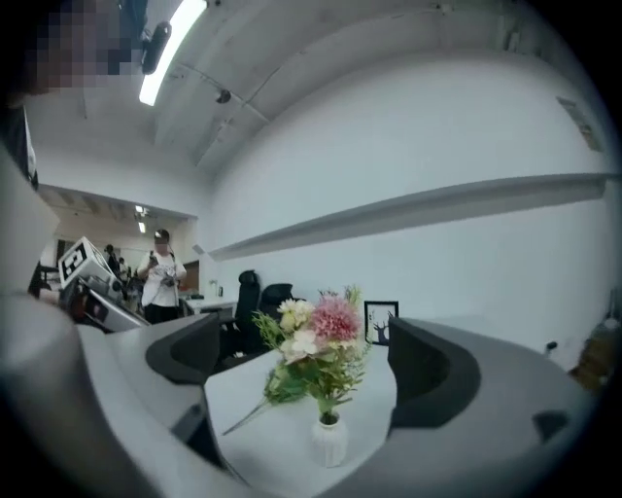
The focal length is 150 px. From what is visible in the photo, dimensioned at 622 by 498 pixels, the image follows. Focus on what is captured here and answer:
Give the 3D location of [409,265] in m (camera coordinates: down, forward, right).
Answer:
(0.100, 0.777, 0.629)

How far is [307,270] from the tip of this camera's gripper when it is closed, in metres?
1.11

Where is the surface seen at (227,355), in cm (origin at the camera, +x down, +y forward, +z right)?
(82.8, 91.2, -59.8)

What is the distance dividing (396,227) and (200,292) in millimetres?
2995

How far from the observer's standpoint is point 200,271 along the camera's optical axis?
7.622ft

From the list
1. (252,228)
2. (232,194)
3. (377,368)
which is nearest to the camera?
(377,368)

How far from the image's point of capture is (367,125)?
83.9 cm

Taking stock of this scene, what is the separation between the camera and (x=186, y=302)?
1.56m

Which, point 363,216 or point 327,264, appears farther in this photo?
point 327,264

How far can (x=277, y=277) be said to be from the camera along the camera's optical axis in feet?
4.60

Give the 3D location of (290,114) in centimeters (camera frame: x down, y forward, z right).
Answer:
(-155.0, 134.7, -17.6)

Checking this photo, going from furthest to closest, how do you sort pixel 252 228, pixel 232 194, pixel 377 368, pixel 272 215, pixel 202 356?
pixel 232 194 → pixel 252 228 → pixel 272 215 → pixel 377 368 → pixel 202 356

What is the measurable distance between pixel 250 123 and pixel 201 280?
2.62m

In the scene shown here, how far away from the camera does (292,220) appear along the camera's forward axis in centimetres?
116.5

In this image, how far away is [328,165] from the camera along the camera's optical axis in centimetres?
101.1

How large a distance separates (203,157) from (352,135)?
2444 mm

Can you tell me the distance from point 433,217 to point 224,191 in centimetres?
252.7

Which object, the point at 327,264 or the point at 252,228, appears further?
the point at 252,228

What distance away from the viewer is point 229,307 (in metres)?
1.67

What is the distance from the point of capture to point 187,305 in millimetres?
1576

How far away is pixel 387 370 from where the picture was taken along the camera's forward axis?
365 mm

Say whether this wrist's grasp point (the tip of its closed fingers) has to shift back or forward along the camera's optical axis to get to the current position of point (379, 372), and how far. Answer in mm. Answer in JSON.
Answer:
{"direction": "forward", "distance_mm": 259}

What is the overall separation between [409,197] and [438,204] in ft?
0.69

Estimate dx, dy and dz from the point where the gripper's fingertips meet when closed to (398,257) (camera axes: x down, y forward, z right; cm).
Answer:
(0.2, 71.5, 58.7)

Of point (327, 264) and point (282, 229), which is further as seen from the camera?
point (282, 229)

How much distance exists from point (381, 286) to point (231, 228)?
174.2cm

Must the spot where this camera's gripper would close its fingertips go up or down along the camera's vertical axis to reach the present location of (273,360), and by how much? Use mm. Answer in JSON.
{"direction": "down", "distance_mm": 394}
